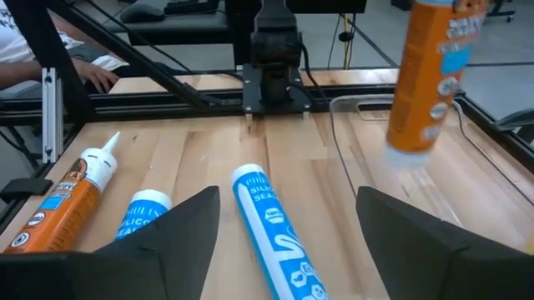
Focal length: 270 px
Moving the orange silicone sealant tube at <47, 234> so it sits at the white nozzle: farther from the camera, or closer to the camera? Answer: farther
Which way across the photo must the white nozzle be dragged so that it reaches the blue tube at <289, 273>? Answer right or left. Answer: right
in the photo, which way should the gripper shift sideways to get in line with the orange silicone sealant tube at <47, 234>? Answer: left
